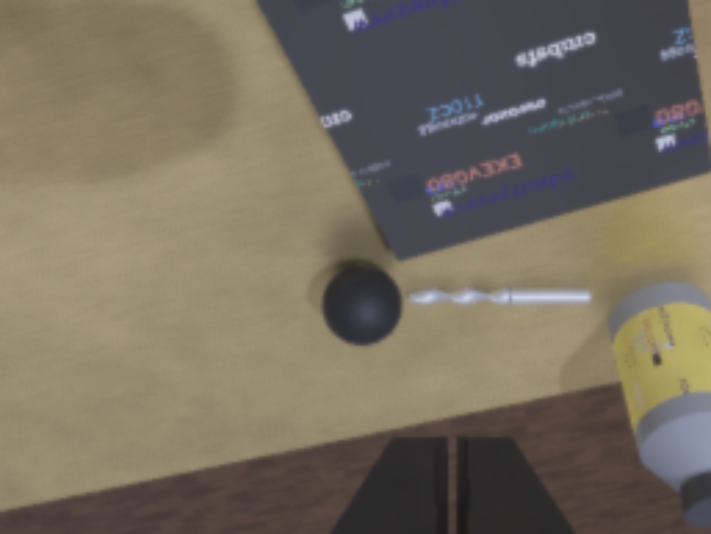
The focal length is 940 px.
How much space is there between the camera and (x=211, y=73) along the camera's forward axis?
0.39 metres

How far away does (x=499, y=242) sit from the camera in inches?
18.10

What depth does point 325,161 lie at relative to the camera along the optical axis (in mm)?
424

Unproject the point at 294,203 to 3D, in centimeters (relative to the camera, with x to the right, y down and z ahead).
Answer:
(-2.7, -2.9, 44.2)

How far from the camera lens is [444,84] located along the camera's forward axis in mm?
377

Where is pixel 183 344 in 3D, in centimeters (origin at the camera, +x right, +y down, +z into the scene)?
(-9.1, 4.2, 51.5)

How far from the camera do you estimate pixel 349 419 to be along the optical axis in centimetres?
56.7

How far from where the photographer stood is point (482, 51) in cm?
36.5

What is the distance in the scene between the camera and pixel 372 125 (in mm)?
392

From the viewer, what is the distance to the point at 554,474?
2.15 m
